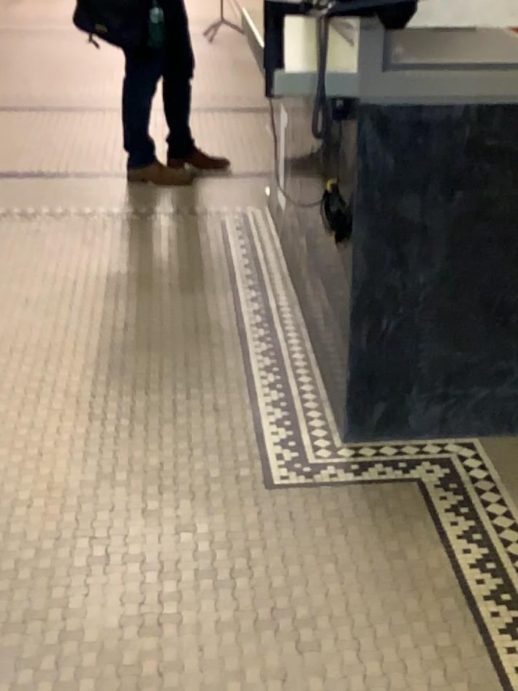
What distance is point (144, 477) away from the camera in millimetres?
2977

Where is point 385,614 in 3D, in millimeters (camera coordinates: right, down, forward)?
(267, 568, 2425)

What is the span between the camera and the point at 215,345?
3805 mm

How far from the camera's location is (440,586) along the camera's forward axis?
8.26ft

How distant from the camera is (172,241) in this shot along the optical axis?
15.7 feet

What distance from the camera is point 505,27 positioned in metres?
2.79

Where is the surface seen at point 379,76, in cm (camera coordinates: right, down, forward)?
(29, -64, 276)

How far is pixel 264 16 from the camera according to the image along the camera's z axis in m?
2.81

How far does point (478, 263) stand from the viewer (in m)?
2.99

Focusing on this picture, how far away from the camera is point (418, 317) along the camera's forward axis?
302 cm

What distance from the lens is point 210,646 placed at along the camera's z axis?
7.62 ft

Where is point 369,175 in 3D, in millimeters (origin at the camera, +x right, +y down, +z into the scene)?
(275, -423, 2897)
